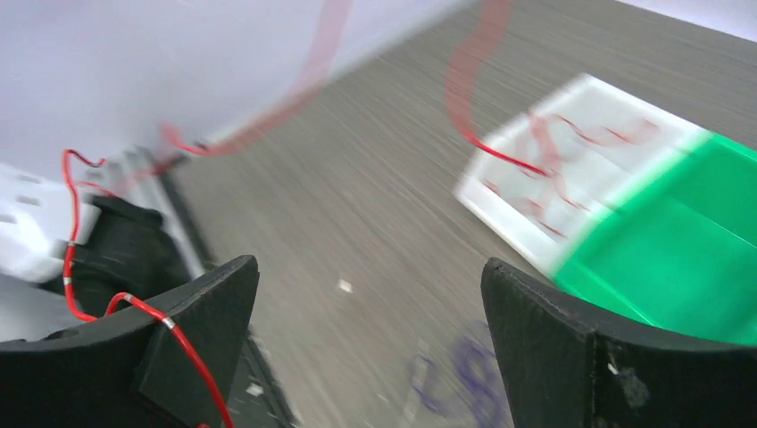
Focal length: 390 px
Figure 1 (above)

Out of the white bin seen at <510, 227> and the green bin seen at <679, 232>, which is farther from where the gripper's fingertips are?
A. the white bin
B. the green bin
B
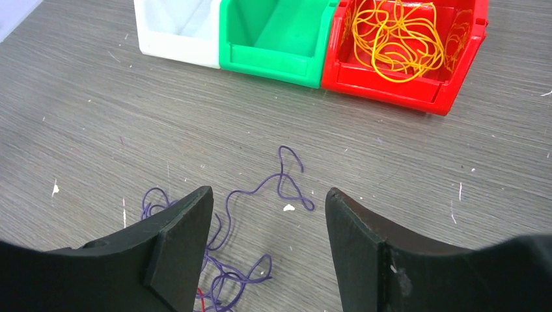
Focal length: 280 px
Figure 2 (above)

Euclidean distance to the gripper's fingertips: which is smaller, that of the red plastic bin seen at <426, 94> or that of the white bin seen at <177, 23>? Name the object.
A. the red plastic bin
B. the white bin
A
